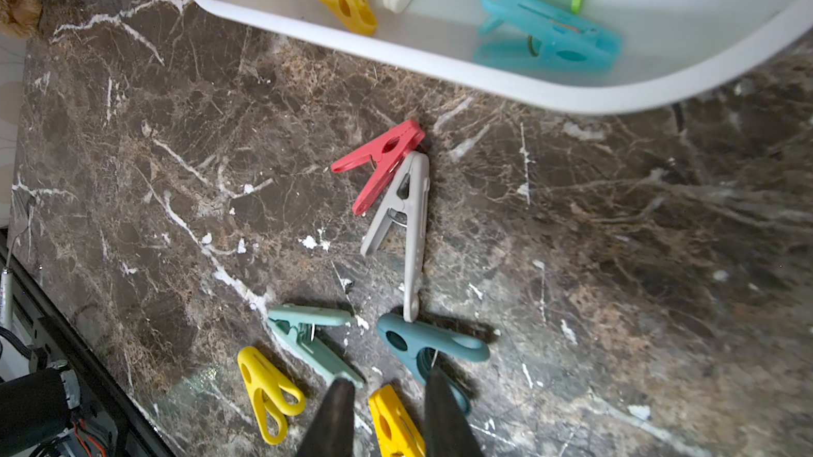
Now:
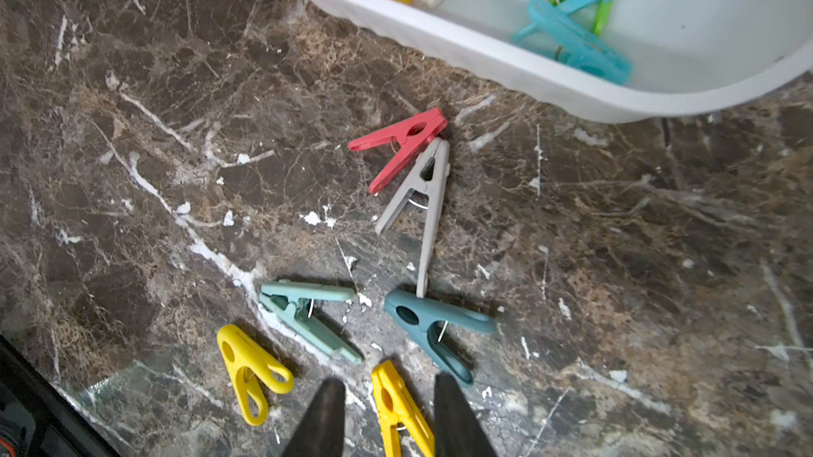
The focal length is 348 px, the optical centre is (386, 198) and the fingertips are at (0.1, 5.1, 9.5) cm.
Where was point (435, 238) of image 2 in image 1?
[422, 257]
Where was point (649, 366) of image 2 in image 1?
[678, 402]
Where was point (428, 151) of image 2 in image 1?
[403, 167]
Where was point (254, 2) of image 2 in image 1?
[245, 38]
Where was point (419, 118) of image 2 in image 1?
[392, 133]
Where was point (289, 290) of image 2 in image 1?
[290, 315]
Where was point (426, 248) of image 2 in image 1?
[408, 270]
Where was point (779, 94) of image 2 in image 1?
out of view
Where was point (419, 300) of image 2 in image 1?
[408, 324]
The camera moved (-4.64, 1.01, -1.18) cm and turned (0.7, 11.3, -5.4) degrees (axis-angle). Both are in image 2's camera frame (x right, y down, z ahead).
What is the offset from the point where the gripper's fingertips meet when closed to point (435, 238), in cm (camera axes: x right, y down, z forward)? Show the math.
Same point in image 1: (422, 257)
Lens distortion: small
Without the rotation = (422, 257) rotated by (-0.7, -11.3, 5.4) degrees = (347, 261)
Parallax in x = 347 - 435 = -88 px
Pixels from centre = 347 - 386 = -39 px
Depth = (focal length × move right - pixels from centre × move ahead) / parallax = (348 × (-4.64) - (-39) × (-1.18)) / (-88) = (-1614.72 - 46.02) / (-88) = -1660.74 / (-88) = 18.9 cm
Right of the camera ≈ 2.7 cm
Down from the camera ≈ 2.0 cm
From the fingertips = (right, down, depth) - fingertips = (2.7, 2.0, 18.9) - (0.1, 5.1, 9.5) = (2.6, -3.1, 9.4) cm
Would closing now pinch that exact spot? no
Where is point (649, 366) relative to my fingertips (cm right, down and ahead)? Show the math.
Same point in image 1: (678, 402)
Lens distortion: small
Without the rotation = (678, 402) rotated by (-0.7, -11.3, 5.4) degrees = (561, 403)
Parallax in x = 561 - 649 = -88 px
Pixels from centre = 561 - 386 = 175 px
Depth = (focal length × move right - pixels from centre × move ahead) / parallax = (348 × (-4.64) - 175 × (-1.18)) / (-88) = (-1614.72 - (-206.5)) / (-88) = -1408.22 / (-88) = 16.0 cm
Right of the camera ≈ 12.2 cm
Down from the camera ≈ 7.2 cm
From the fingertips = (right, down, depth) - fingertips = (12.2, 7.2, 16.0) - (0.1, 5.1, 9.5) = (12.1, 2.1, 6.5) cm
Would closing now pinch that exact spot? no
